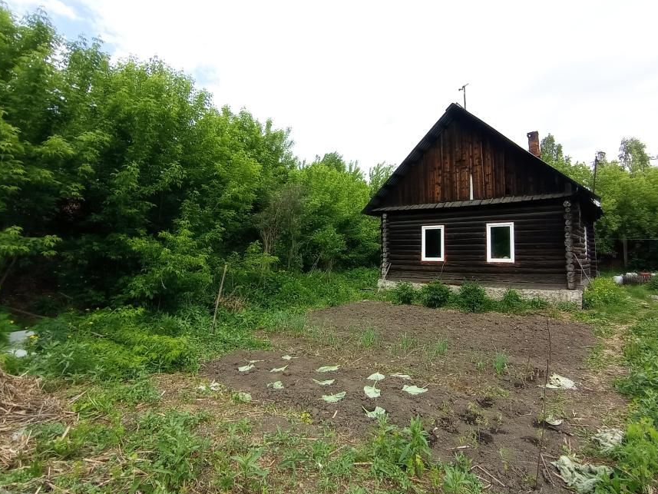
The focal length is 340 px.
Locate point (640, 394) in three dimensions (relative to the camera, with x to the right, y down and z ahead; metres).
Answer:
(4.00, 1.89, 4.18)

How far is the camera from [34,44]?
6472mm

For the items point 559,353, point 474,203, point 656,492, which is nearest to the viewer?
point 656,492

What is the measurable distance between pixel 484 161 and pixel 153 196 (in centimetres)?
1027

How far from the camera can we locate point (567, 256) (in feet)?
32.8

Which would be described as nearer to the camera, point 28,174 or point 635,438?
point 635,438

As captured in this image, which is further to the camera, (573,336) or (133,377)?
(573,336)

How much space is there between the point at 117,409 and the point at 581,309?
11140mm

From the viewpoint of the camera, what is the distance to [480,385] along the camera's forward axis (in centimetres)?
469

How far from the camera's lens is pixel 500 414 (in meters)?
3.85

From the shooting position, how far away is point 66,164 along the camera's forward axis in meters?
6.67

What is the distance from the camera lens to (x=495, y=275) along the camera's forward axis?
37.0 feet

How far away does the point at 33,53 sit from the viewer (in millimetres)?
5740

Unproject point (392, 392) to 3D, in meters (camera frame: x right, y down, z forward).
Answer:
(0.84, 1.89, 4.44)

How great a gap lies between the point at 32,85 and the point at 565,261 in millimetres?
13308

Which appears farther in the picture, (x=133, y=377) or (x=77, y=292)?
(x=77, y=292)

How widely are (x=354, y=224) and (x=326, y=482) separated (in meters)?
17.0

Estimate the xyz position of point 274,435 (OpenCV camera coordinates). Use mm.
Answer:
(-530, 1869, 3483)

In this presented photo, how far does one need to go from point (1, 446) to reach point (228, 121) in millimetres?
13201

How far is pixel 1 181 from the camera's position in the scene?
18.5 feet

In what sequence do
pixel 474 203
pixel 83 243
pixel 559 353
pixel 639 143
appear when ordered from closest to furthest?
pixel 559 353
pixel 83 243
pixel 474 203
pixel 639 143

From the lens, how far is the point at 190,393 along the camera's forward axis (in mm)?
4619

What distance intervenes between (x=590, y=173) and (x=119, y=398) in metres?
30.3
